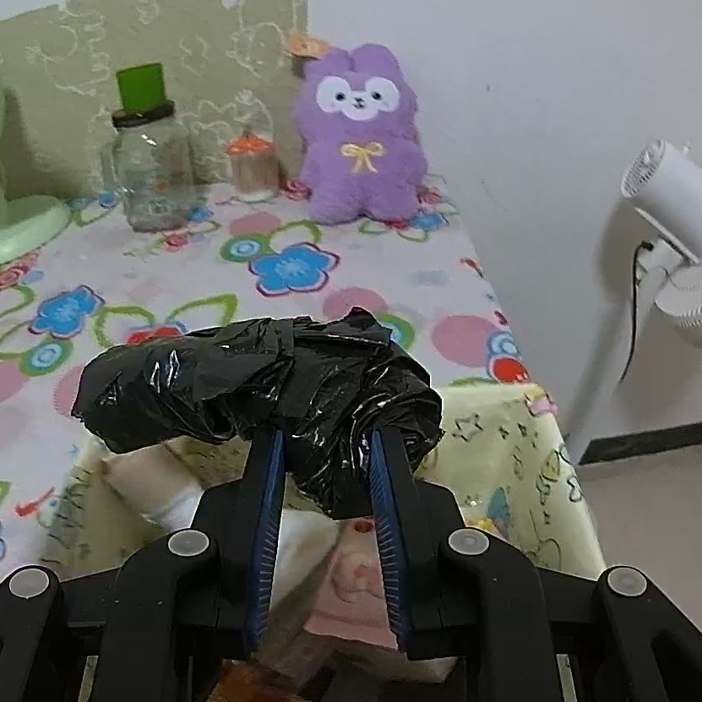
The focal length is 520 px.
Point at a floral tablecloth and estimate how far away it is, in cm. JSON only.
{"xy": [127, 325], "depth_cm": 42.3}
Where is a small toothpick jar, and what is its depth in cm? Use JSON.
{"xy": [253, 169], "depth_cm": 58.7}
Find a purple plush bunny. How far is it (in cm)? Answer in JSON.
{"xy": [358, 134], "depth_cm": 52.2}
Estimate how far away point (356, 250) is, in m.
0.502
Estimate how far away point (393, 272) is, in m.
0.470
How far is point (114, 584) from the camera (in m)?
0.066
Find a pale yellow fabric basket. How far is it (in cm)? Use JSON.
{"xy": [531, 450], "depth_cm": 19.8}
